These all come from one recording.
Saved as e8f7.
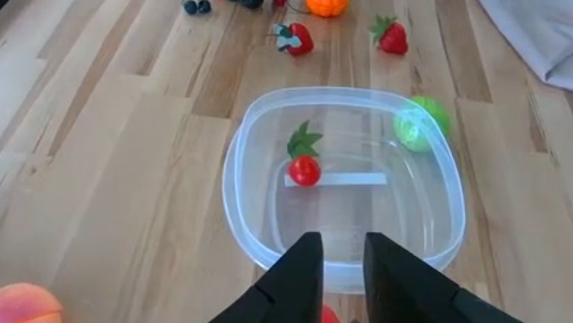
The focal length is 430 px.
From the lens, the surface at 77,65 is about 43.3 cm away.
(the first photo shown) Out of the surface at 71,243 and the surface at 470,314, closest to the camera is the surface at 470,314.
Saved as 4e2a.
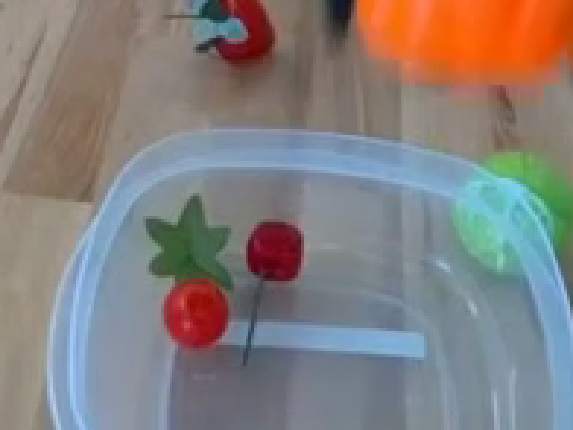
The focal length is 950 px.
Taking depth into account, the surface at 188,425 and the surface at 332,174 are 13.9 cm apart.
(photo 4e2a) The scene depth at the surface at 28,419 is 32.0 cm.
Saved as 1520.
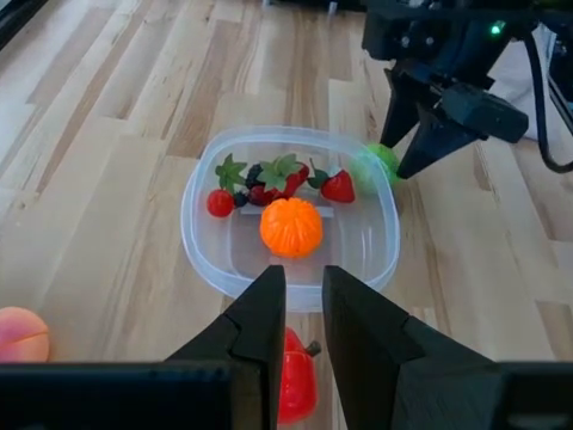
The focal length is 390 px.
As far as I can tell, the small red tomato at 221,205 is 34.2 cm from the camera.
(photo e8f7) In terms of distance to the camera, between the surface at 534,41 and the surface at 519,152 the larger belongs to the surface at 534,41.
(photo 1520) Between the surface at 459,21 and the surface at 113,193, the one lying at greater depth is the surface at 113,193.
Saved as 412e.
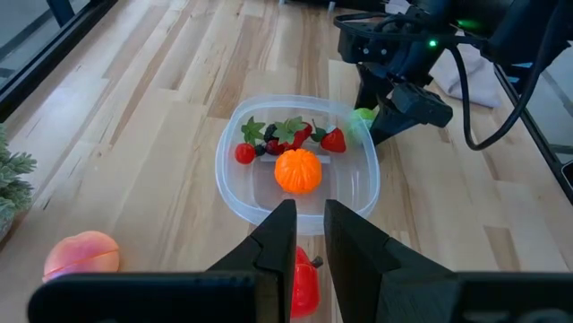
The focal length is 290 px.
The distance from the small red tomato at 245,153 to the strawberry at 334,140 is 10.9 cm.
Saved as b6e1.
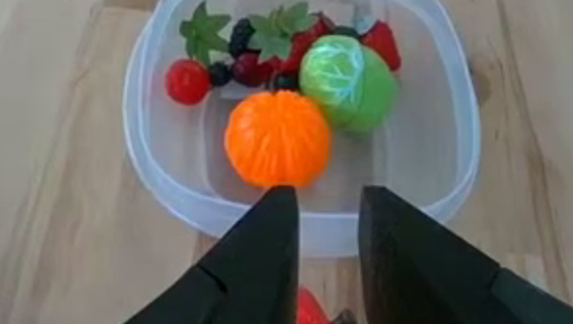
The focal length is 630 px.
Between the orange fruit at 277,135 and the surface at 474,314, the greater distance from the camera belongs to the orange fruit at 277,135.
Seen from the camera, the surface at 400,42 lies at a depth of 39.8 cm.
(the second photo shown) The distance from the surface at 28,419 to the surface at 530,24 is 21.5 cm.
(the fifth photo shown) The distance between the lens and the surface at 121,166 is 33.0 cm.
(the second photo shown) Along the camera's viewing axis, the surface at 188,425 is 32.6 cm out.
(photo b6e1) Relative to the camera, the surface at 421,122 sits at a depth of 36.6 cm.
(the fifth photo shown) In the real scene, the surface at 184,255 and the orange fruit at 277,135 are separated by 7.3 cm, point to point.
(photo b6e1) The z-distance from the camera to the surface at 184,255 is 30.9 cm.
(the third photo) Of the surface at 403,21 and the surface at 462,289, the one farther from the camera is the surface at 462,289.
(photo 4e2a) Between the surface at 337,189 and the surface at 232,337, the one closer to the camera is the surface at 232,337.
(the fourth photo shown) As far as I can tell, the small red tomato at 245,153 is 34.2 cm from the camera.
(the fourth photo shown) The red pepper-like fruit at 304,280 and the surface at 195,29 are 47.6 cm apart.
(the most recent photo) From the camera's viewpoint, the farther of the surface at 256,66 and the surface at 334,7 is the surface at 334,7.
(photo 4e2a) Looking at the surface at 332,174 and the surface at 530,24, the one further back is the surface at 332,174.
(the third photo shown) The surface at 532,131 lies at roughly 48.9 cm from the camera.
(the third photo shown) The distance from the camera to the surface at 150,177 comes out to 37.3 cm.
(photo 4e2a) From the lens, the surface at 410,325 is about 36.7 cm away.
